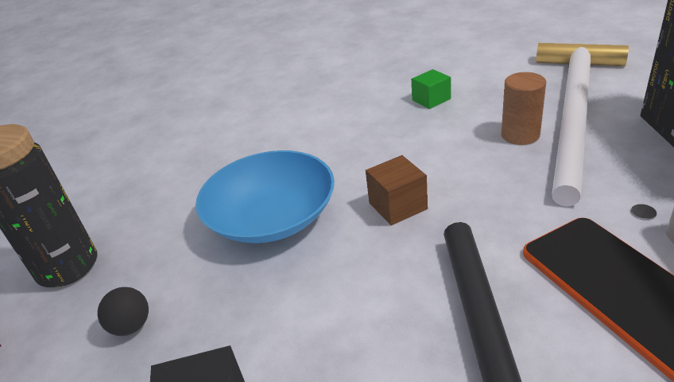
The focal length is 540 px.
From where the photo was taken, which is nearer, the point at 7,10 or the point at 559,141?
the point at 559,141

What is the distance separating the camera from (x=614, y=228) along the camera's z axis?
484 millimetres

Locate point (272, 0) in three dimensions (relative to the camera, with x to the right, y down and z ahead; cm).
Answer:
(-13.3, -39.1, 111.7)

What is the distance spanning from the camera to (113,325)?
434mm

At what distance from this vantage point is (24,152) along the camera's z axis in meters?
0.444

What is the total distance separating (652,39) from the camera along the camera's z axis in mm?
763

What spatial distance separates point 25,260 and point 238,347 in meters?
0.219

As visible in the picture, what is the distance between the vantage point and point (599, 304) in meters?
0.412

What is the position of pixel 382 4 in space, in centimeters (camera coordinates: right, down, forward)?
(8.5, -34.8, 101.5)

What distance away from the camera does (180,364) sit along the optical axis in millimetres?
328

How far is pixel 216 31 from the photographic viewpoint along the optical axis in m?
1.014

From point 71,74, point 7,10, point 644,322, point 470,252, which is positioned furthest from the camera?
point 7,10

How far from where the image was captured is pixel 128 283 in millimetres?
507

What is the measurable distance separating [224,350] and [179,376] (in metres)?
0.029

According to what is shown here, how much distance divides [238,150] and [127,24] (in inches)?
24.24

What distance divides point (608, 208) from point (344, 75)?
42.3 cm

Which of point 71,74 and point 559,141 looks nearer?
point 559,141

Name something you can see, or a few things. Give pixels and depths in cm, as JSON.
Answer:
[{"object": "ball", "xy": [122, 311], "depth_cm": 43.4}, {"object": "block", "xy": [431, 88], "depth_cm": 67.3}, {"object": "cylinder", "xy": [523, 107], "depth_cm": 57.3}, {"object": "coin", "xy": [643, 212], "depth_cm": 49.2}]
